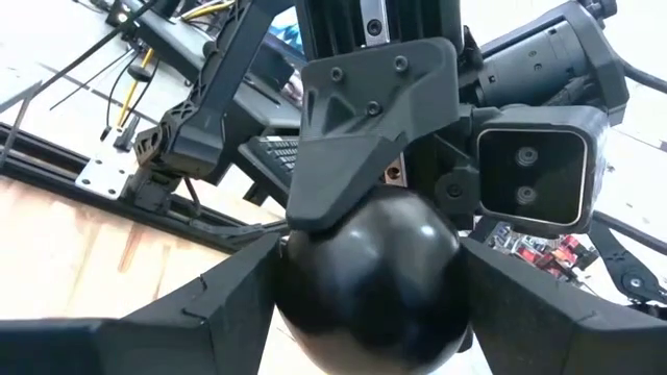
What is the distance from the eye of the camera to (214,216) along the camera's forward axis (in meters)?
0.548

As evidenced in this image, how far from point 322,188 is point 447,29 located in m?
0.086

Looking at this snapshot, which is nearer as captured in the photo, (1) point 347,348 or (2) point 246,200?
(1) point 347,348

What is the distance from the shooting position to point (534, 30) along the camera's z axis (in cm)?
19.7

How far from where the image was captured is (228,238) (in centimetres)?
52.4

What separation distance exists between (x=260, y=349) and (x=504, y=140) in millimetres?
125

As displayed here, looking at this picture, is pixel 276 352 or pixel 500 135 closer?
pixel 500 135

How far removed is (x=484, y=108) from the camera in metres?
0.155

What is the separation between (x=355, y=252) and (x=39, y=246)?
0.413 metres

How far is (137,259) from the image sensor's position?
0.415 meters

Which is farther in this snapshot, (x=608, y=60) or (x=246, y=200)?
(x=246, y=200)

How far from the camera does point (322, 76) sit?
0.422 feet

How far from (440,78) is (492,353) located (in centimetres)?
8.4

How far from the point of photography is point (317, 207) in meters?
0.085

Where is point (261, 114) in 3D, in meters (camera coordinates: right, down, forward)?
(-0.168, -0.171, 0.754)

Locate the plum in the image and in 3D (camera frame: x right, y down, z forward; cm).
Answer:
[371,281], at (0.9, 2.2, 8.3)

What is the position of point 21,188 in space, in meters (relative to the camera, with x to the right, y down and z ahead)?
(-0.364, -0.003, 0.386)

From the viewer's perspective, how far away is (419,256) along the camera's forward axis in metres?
0.086
